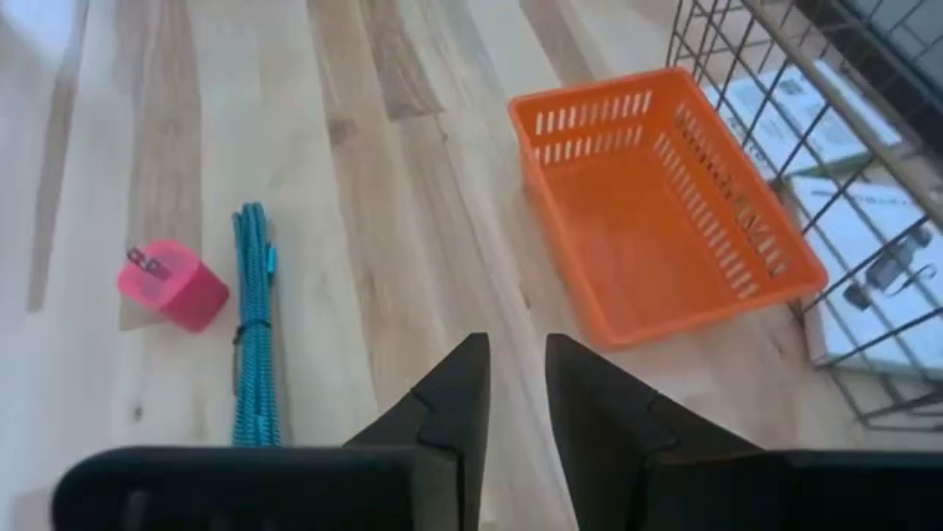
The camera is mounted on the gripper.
If you counted objects on each side of the photo's vertical midline, which side's count, right or left, would leave out the orange bin at x=682, y=251?
(a) left (b) right
(a)
Suppose a fan blew on the pink plug adapter from the side that faces away from the centre of the picture. Which way would it get pushed, left or right?
(a) right (b) left
(a)
Sweeping your eyes across from the left edge, would the pink plug adapter be seen before or after the midpoint?
(a) after (b) before
(b)
